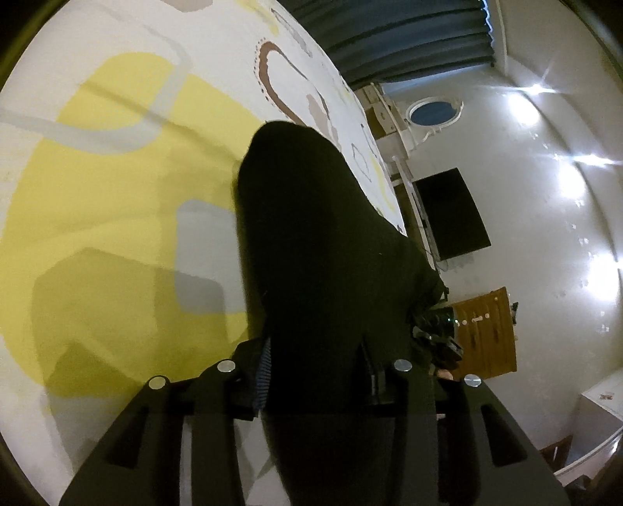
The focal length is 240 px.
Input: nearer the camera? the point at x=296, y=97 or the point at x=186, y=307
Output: the point at x=186, y=307
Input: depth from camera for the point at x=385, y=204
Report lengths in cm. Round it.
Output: about 75 centimeters
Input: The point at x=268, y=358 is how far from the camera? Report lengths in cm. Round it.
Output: about 9 centimeters
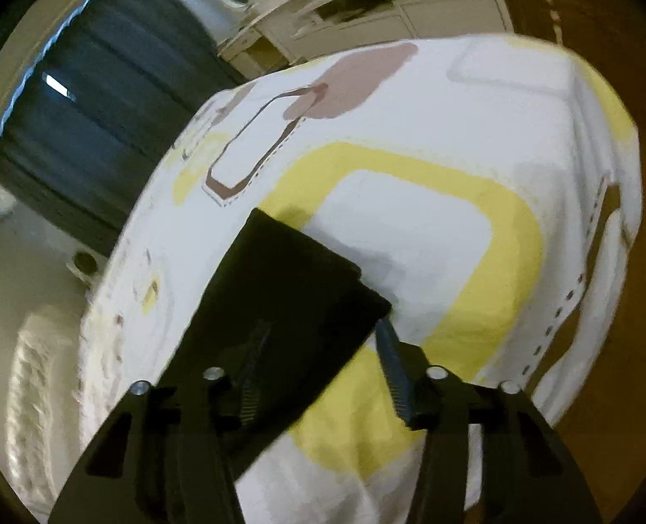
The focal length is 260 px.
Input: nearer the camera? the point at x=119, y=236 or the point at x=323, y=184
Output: the point at x=323, y=184
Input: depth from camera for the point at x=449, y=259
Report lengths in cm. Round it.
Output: about 12 centimeters
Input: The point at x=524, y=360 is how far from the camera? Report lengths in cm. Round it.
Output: about 8 centimeters
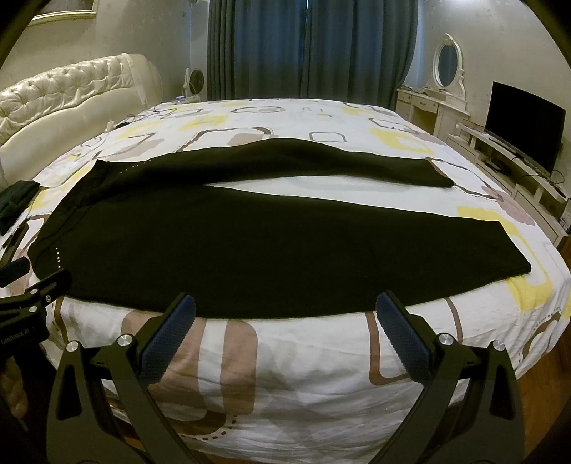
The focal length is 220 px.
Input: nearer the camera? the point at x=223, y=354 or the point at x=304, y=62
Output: the point at x=223, y=354
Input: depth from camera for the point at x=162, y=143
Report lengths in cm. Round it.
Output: about 59 centimeters
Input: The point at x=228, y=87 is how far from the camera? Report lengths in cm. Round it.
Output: about 260 centimeters
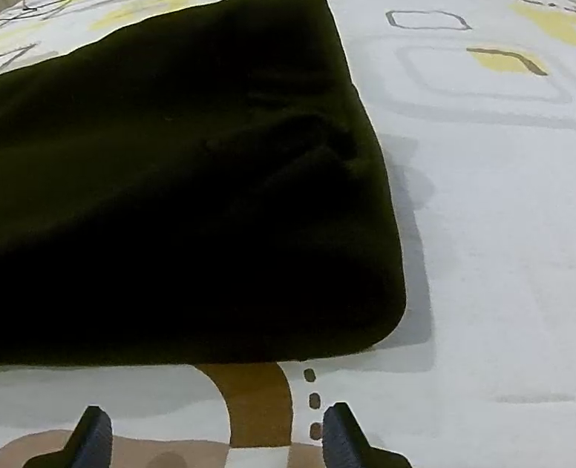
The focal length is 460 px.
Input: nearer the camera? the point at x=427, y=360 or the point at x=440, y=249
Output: the point at x=427, y=360
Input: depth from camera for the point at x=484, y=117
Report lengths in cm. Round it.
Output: about 31 centimeters
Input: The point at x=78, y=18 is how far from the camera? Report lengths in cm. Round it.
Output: about 88 centimeters
